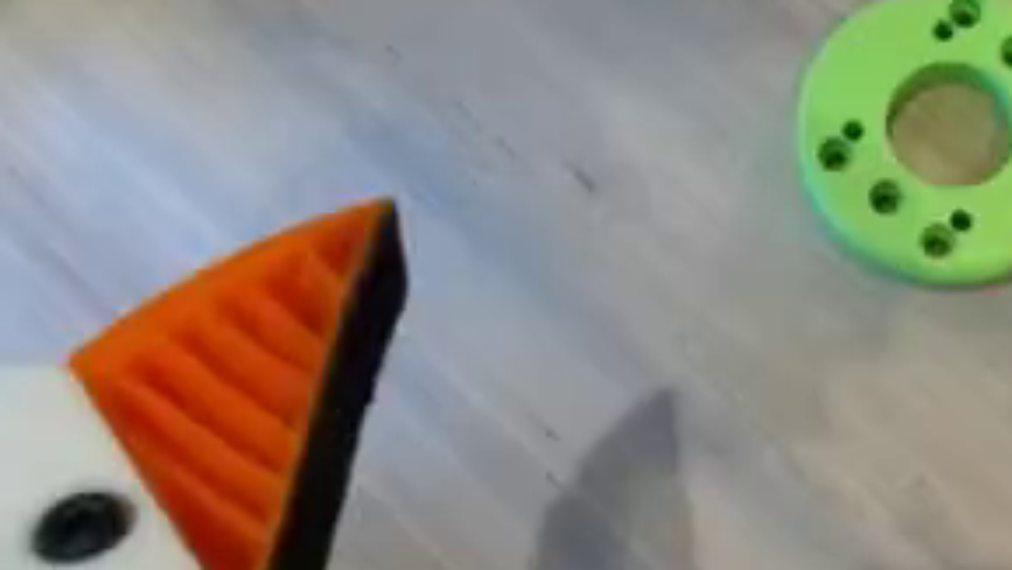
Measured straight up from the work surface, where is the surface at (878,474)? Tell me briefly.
Its height is 0 millimeters.

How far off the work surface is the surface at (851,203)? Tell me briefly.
It's 19 millimeters up.

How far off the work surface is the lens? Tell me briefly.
It's 377 millimeters up.

